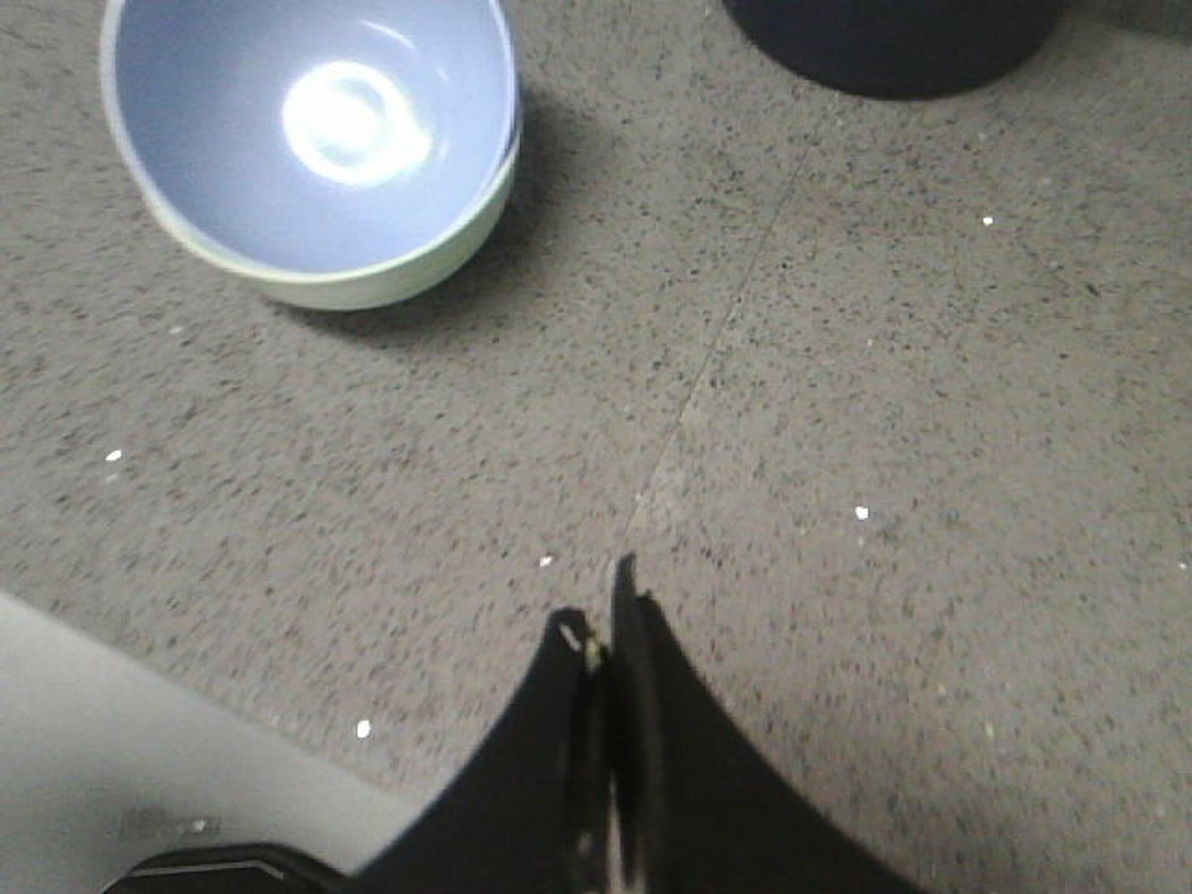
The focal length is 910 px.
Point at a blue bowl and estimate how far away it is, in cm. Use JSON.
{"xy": [304, 138], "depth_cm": 35.1}
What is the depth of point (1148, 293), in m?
0.355
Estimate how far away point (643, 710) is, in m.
0.086
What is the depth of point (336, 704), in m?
0.299
